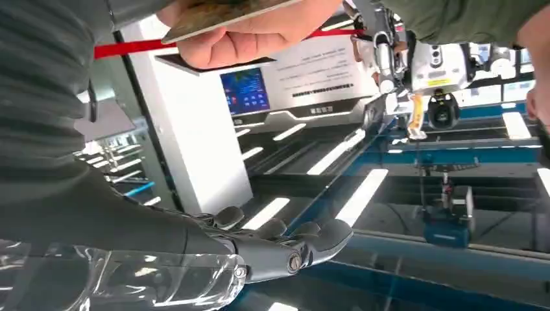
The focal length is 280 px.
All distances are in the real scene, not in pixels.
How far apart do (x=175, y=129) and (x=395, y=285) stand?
8.522 ft

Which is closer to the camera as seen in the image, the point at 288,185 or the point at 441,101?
the point at 441,101

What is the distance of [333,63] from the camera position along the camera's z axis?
22.304 ft

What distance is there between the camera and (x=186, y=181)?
3.308 m

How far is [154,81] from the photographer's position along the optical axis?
3.062m

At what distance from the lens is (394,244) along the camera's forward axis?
223.7 cm

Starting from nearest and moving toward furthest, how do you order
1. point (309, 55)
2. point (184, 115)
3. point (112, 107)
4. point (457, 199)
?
point (112, 107)
point (457, 199)
point (184, 115)
point (309, 55)

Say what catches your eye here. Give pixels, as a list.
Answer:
- card (215, 15)

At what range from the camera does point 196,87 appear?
3387 millimetres

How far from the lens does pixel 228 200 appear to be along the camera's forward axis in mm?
3610

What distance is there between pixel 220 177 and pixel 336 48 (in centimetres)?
477.8

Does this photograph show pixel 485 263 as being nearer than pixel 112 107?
No

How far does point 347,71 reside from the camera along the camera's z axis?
6653 millimetres

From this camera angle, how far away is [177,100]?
10.439 feet

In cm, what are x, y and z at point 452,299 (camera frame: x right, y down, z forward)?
(112.4, 90.0, 176.3)

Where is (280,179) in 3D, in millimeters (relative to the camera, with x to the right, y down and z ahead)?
(66, 287, 3754)

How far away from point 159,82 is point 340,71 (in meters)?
4.822

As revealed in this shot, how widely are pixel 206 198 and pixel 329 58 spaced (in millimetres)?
4999
